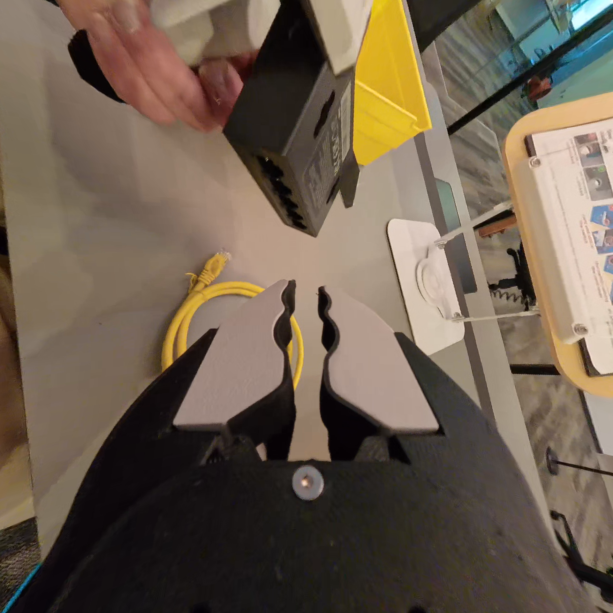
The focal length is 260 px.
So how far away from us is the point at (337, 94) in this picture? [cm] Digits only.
9.4
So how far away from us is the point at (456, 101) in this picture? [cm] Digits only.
279.3
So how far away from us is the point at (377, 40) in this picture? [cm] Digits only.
37.5
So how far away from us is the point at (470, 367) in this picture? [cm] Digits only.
48.4
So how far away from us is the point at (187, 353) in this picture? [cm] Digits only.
8.3
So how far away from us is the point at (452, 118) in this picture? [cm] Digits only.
262.4
